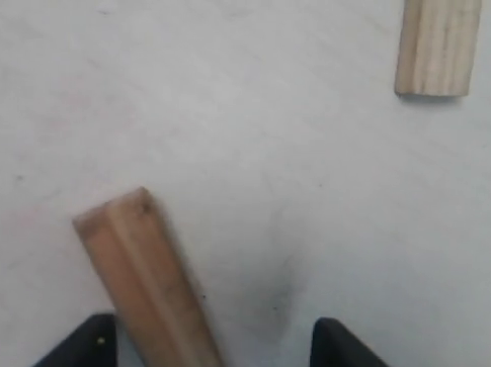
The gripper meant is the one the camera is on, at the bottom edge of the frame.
Q1. Looking at the gripper, is the stick seen at 134,257 off to its left or its right?
A1. Left

